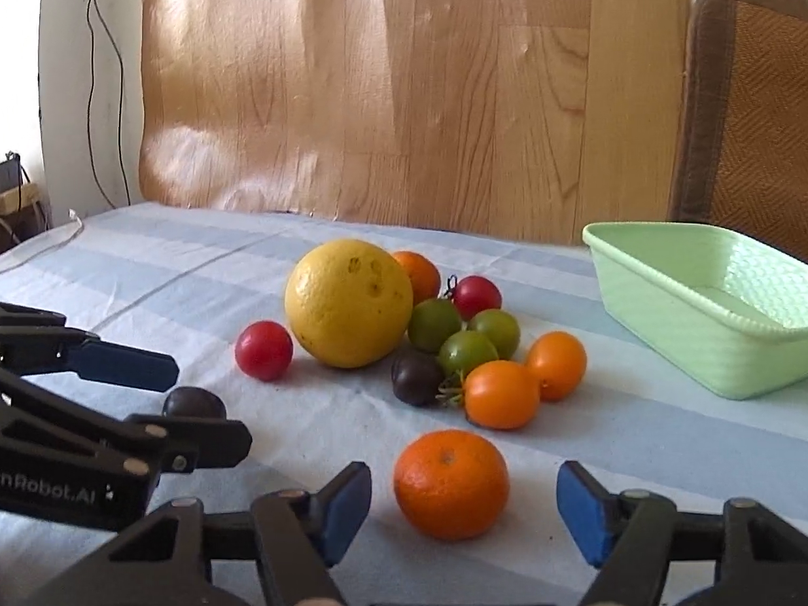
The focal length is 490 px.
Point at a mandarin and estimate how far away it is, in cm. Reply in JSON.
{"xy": [451, 484], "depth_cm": 14.3}
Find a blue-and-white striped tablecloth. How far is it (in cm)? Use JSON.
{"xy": [767, 459], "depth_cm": 19.1}
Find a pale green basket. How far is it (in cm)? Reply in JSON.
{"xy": [727, 328], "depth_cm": 20.9}
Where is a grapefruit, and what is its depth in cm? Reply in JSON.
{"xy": [347, 303], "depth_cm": 21.3}
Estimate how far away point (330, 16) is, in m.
0.432
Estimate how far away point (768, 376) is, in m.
0.224
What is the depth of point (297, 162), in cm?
53.3
